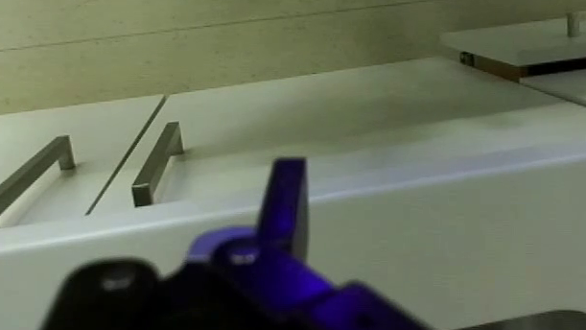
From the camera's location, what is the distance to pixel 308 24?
4.277ft

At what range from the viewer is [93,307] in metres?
0.106

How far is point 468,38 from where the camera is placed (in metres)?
1.088

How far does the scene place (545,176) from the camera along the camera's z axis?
0.427m

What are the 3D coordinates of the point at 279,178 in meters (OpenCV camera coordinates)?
(-0.003, 0.003, 0.149)

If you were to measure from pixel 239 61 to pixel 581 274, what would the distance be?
94.9cm

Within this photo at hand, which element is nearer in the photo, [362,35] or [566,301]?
[566,301]

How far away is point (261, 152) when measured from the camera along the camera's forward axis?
2.345 ft

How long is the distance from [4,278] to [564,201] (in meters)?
0.333

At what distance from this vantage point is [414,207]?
0.425 metres

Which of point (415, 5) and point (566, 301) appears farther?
point (415, 5)

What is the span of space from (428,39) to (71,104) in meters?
0.671

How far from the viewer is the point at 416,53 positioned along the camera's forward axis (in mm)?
1339

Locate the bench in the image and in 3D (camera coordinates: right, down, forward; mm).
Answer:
[473, 264], at (113, 62, 438)

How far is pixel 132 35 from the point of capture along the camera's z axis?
50.61 inches

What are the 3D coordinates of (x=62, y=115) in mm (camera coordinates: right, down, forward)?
(-355, -79, 1135)

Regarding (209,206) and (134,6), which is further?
(134,6)

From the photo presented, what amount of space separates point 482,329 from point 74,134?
25.95 inches
